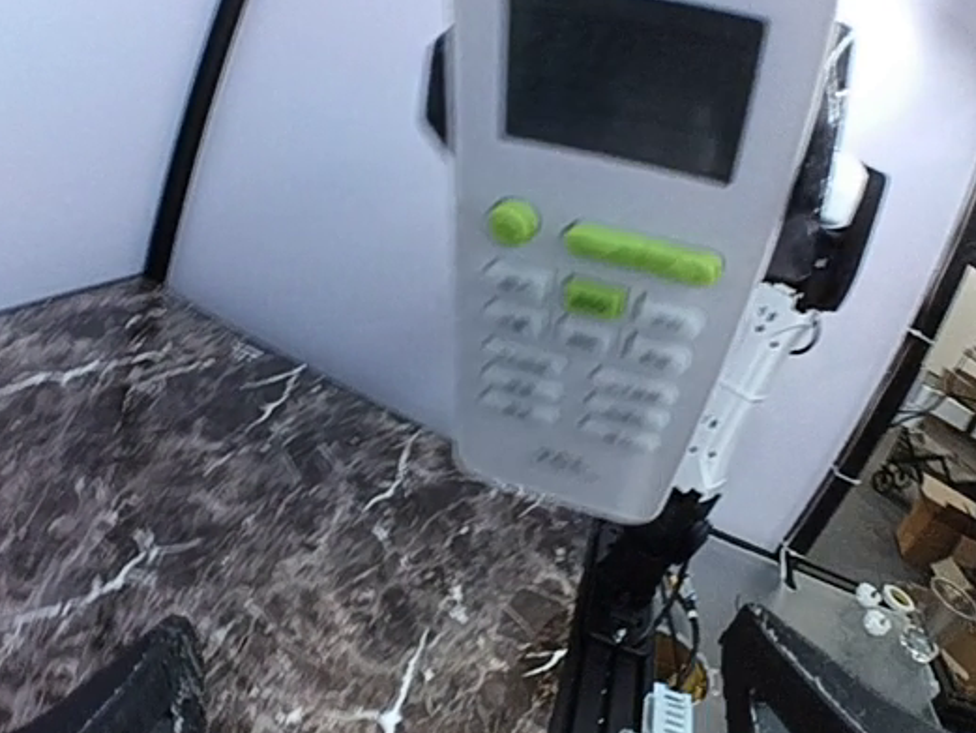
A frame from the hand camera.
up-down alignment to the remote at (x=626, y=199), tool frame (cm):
6 up
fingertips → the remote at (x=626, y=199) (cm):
8
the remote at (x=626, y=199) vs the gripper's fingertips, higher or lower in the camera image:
higher
